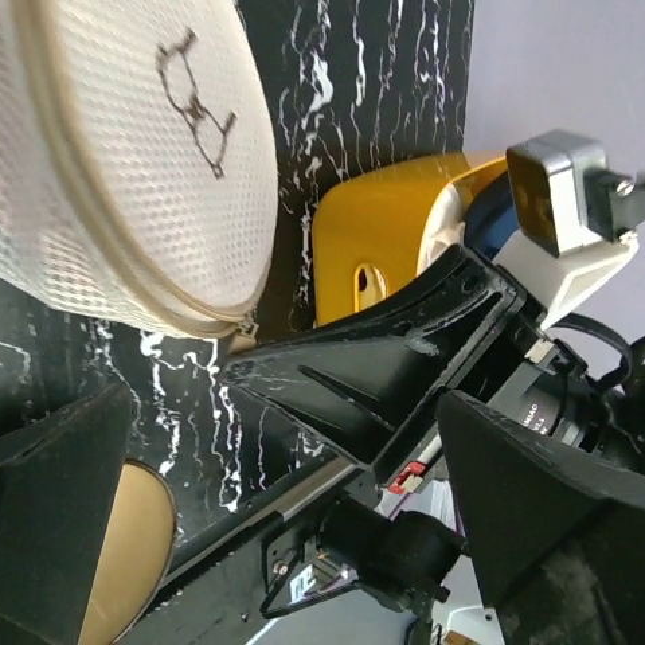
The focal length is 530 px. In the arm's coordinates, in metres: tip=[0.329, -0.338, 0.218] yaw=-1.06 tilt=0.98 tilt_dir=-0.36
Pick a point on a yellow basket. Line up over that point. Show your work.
Yellow basket: pixel (370, 221)
Spot straight below the gripper: (3, 284)
Gap right in the image ~ 0.235 m
Gap up in the image ~ 0.023 m
Image right, in the arm's axes = (cos(yaw), sin(yaw)) = (cos(-1.06), sin(-1.06)) = (0.489, -0.872)
Image up, in the arm's axes = (-sin(yaw), cos(yaw)) = (0.872, 0.489)
Move = gap right * image right + gap up * image up = 0.235 * (0.489, -0.872) + 0.023 * (0.872, 0.489) = (0.135, -0.194) m
Target = tip + move = (0.329, -0.338) + (0.135, -0.194) = (0.464, -0.532) m
Length of the move = sqrt(0.135**2 + (-0.194)**2) = 0.236 m
Already lined up (within 0.02 m)? 0.236 >= 0.02, so no
